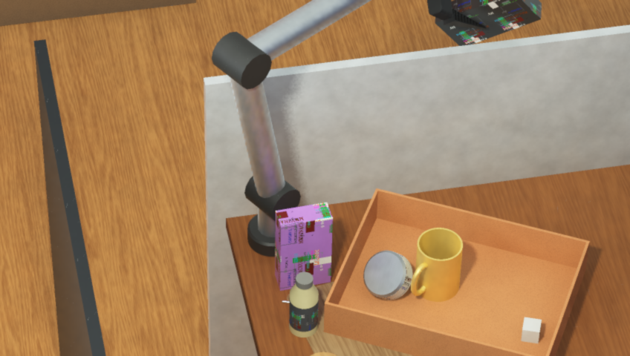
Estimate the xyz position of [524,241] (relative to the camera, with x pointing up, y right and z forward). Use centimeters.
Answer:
(-11.5, 37.8, 451.4)

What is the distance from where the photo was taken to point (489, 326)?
4.413 metres

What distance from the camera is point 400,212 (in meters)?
4.567

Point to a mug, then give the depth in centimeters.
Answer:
(437, 265), 438.6 centimeters

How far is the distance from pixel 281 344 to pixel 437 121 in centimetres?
61.3

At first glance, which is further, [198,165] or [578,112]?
[198,165]

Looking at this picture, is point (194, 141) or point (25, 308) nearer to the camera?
point (25, 308)

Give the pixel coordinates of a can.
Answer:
[388, 275]

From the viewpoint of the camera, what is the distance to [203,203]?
5677mm

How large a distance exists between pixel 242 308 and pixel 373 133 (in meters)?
0.511

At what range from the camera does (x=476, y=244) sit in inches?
179.33

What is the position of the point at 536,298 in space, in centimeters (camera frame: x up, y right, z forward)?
(-21.6, 39.6, 446.3)

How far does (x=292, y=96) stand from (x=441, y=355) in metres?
0.597

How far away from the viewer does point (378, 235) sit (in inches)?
179.78

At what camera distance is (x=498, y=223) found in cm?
450.4

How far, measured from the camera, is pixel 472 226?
4531mm

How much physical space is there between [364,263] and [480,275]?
0.210 meters

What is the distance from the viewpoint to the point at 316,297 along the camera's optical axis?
4.339 metres

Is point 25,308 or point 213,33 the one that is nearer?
point 25,308
